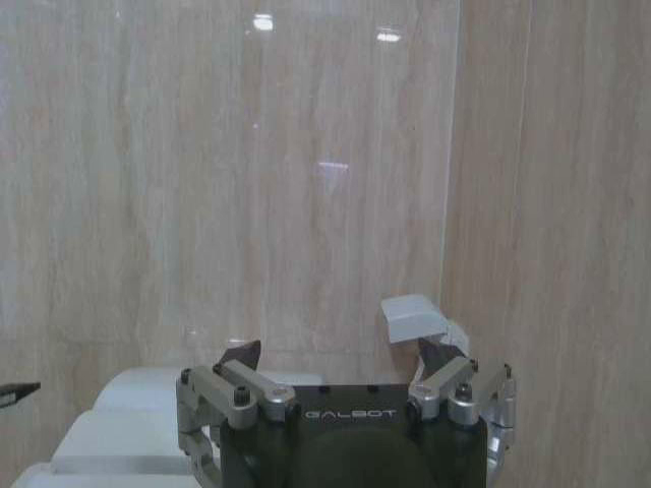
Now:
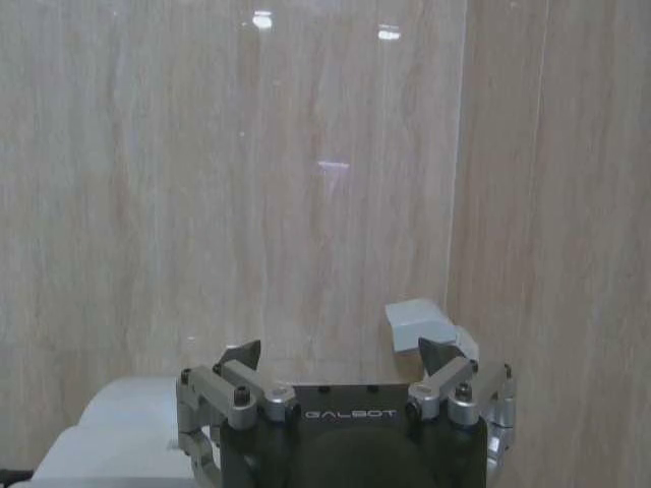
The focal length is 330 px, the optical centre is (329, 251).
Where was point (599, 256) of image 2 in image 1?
[573, 252]
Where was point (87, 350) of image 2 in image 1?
[98, 342]
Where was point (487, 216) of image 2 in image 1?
[477, 215]
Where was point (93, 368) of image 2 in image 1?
[103, 359]
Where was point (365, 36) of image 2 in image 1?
[363, 41]
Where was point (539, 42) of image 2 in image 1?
[523, 53]
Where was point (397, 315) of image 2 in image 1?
[392, 310]
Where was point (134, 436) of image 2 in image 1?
[146, 420]
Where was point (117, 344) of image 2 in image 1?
[126, 336]
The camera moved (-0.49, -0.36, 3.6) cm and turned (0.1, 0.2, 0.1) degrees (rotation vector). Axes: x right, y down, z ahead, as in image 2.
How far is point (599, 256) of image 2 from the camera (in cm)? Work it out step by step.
Same point in image 1: (573, 252)
Lens distortion: small
Corrected for the turn = (573, 252) rotated by (-0.1, -0.2, -0.1) degrees = (571, 252)
Parallax in x = 571 - 599 = -28 px
Pixels from centre = 571 - 329 = 242 px
Depth = (focal length · move right - pixels from centre · move ahead) / parallax = (330 · (-0.49) - 242 · 3.6) / (-28) = (-161.7 - 871.2) / (-28) = -1032.9 / (-28) = 36.9 cm
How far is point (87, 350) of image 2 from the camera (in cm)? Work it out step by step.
Same point in image 1: (98, 342)
Lens distortion: small, but non-square pixels can throw off triangulation
Depth ≈ 71.0 cm
